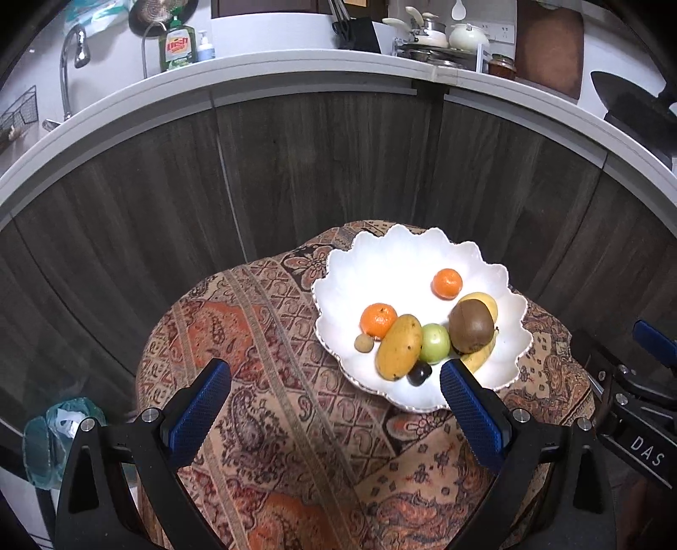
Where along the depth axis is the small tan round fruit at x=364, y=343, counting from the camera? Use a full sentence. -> Relative to the camera, the small tan round fruit at x=364, y=343 sits at a depth of 30.4 centimeters.
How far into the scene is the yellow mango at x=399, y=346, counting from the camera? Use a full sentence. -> Looking through the camera, the yellow mango at x=399, y=346 is about 26.3 centimeters away.
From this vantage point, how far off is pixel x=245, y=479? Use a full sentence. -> The range from the camera to pixel x=245, y=479 is 20.3 centimeters.
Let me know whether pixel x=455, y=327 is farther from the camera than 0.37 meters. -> No.
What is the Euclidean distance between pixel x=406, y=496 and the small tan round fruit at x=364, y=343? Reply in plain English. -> Straight-line distance, pixel x=406, y=496 to the small tan round fruit at x=364, y=343: 18.7 centimeters.
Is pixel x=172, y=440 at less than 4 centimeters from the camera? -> No.
